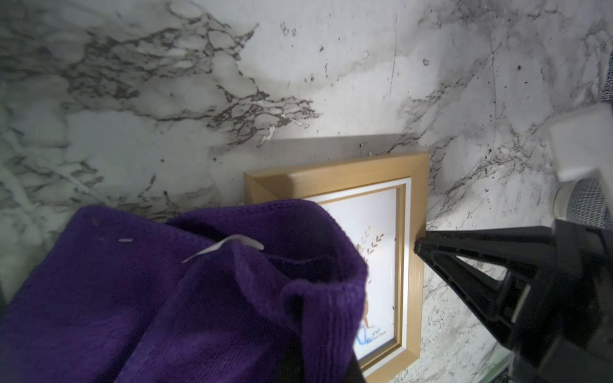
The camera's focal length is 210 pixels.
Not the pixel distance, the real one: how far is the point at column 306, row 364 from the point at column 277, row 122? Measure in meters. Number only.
0.107
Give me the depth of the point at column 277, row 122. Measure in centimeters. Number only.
12.5
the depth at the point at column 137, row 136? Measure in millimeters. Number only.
100
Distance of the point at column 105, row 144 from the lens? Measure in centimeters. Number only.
9.5
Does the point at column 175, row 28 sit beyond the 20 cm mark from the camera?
no
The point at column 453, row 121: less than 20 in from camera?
yes
